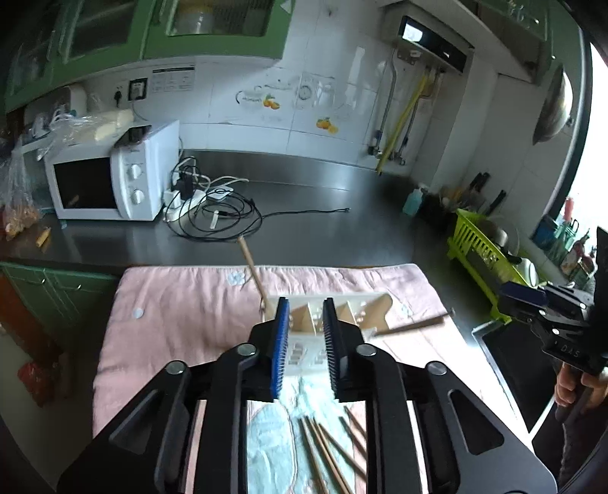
(1) Need to know the nearer one: the power strip located at [192, 203] or pixel [115, 336].
Solution: pixel [115, 336]
(2) Is the towel located at [171, 323] less than 89 centimeters away from where the picture was taken? Yes or no?
Solution: Yes.
(3) Depth reading at the white microwave located at [114, 182]? Use centimetres.
Solution: 45.0
(4) Which of the steel counter located at [323, 213] and pixel [297, 417] is at the greater distance from the camera?
Solution: steel counter located at [323, 213]
(5) depth from camera for pixel [317, 65]
Use centimetres.
Solution: 70.0
(6) How far from the camera would you say pixel [284, 224] is? Use centimetres.
Solution: 72.3
